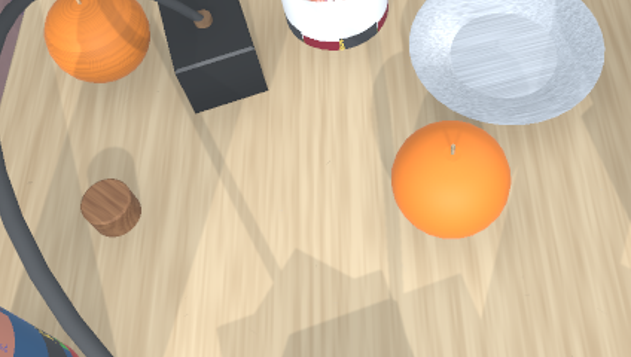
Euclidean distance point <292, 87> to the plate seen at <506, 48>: 0.18 m
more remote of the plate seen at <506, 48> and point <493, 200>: the plate seen at <506, 48>
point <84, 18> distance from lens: 0.55 m
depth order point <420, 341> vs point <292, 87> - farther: point <292, 87>
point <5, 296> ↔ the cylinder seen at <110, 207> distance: 0.10 m
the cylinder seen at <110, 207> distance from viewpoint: 0.52 m
